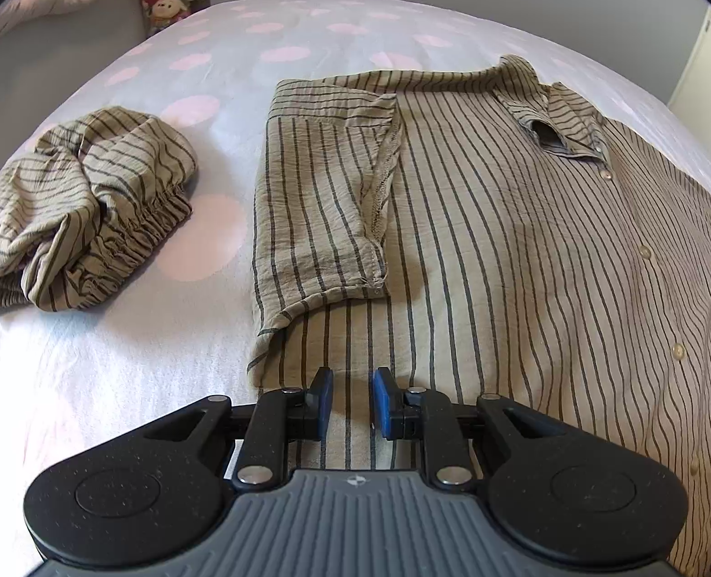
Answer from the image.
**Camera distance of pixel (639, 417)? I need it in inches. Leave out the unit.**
6.1

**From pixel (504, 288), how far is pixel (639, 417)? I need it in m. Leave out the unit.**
0.136

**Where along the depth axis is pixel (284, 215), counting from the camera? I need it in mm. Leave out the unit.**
206

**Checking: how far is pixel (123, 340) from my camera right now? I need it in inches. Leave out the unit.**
6.4

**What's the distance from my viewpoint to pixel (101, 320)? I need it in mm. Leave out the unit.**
167

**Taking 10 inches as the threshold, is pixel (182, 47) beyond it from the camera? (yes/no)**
yes

